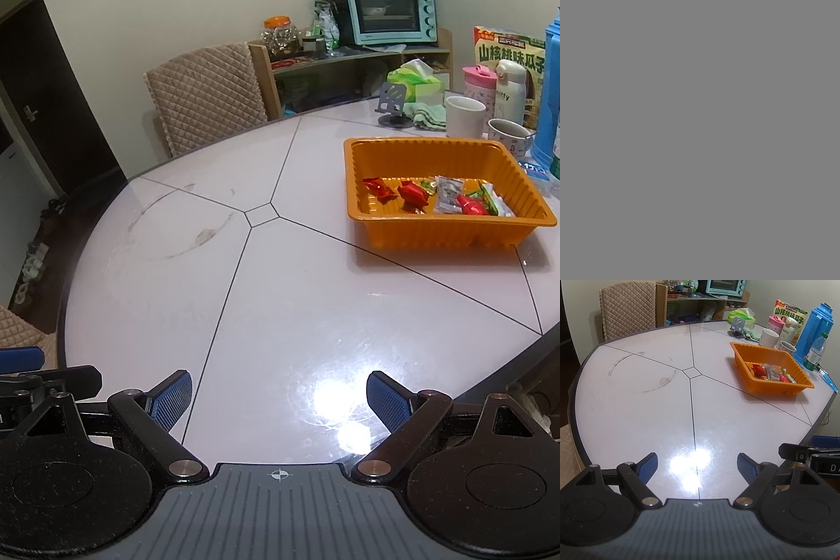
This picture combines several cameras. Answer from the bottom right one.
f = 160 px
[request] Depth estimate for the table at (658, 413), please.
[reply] Roughly 0.376 meters
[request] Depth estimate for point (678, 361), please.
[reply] Roughly 0.511 meters
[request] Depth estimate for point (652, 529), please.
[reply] Roughly 0.045 meters
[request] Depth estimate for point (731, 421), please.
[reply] Roughly 0.395 meters
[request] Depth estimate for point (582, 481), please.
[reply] Roughly 0.068 meters
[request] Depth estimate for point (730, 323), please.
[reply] Roughly 0.812 meters
